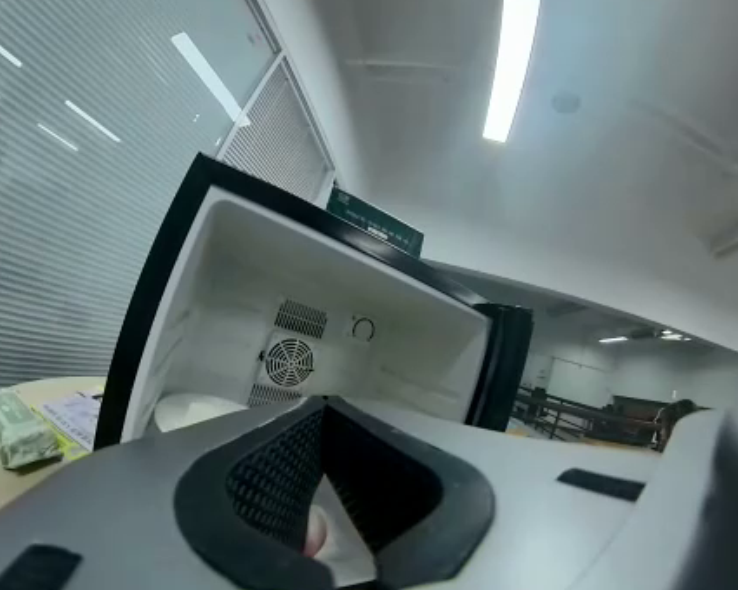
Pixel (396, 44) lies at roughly 62.9in from the camera.
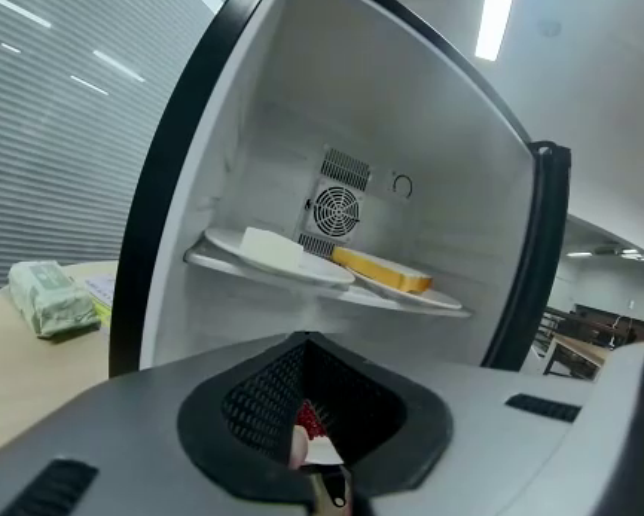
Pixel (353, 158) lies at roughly 13.9in from the camera.
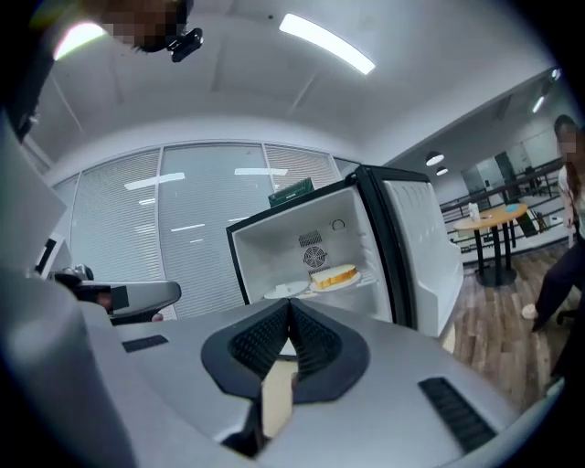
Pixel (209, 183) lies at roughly 44.6in from the camera.
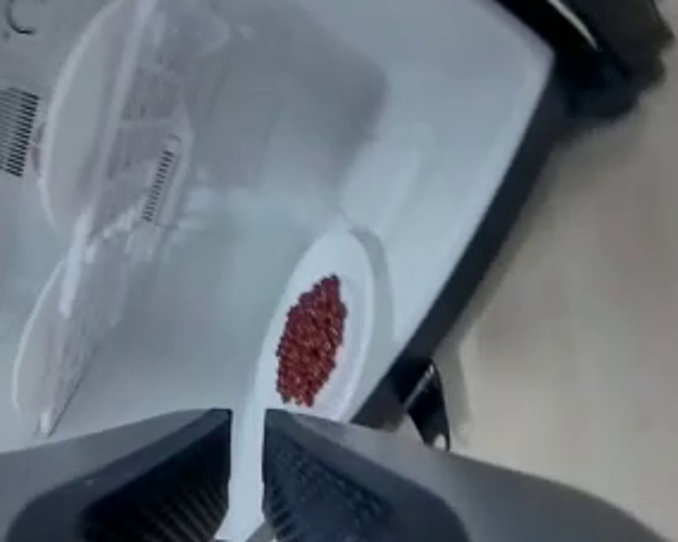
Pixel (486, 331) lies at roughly 8.3in from the camera.
